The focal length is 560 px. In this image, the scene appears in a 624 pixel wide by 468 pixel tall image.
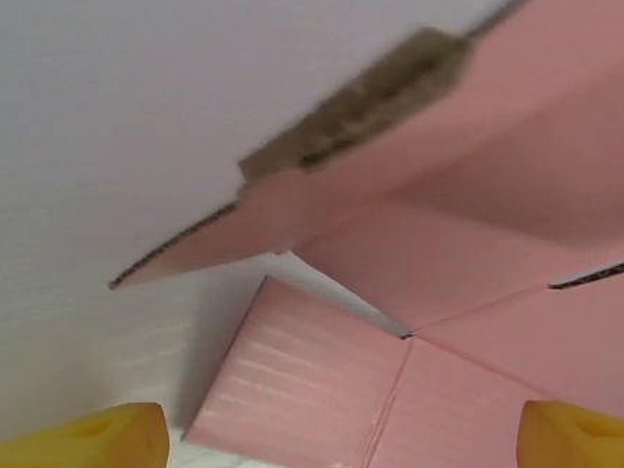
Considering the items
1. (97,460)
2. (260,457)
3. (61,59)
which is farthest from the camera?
(260,457)

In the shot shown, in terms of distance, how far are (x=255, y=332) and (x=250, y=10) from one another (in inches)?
2.59

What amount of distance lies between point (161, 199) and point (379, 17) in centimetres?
7.0

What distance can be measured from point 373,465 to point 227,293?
5.9 centimetres

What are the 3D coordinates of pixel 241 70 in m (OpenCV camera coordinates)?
(-0.014, -0.033, 0.113)

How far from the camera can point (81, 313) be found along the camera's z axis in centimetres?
9.7

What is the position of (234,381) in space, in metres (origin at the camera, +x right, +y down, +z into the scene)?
(-0.016, 0.030, 0.114)

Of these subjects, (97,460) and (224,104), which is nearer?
(97,460)

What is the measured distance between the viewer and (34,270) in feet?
0.304

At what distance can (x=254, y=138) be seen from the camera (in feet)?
0.378

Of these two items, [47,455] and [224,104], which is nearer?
[47,455]

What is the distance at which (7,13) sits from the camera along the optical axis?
0.291 ft

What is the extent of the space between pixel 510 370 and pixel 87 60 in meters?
0.138

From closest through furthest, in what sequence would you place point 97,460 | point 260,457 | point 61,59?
1. point 97,460
2. point 61,59
3. point 260,457

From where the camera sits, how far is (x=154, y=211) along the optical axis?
0.104 metres

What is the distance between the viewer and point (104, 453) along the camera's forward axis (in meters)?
0.074

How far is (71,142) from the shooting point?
0.095 meters

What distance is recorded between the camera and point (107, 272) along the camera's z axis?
0.326 ft

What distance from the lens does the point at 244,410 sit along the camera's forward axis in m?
0.115

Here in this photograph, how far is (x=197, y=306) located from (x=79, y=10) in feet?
0.187

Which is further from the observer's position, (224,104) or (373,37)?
(373,37)

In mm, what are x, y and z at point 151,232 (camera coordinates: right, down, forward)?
(-30, 0, 104)

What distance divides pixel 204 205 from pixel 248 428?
47mm
